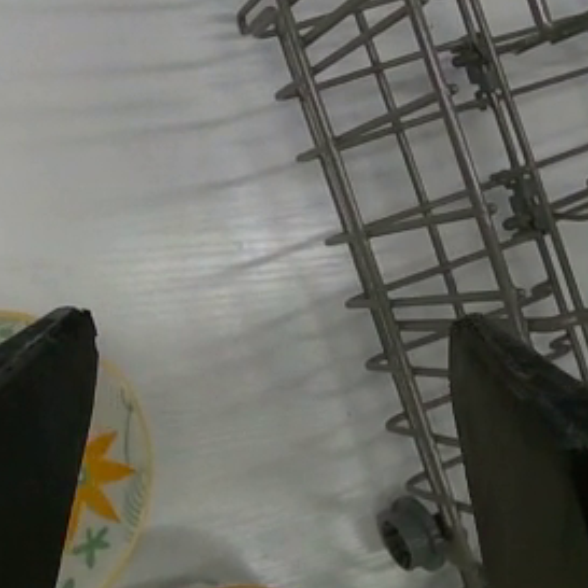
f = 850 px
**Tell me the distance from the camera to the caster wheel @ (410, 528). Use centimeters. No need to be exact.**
39 cm

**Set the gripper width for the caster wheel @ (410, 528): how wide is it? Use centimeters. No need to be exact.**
3 cm

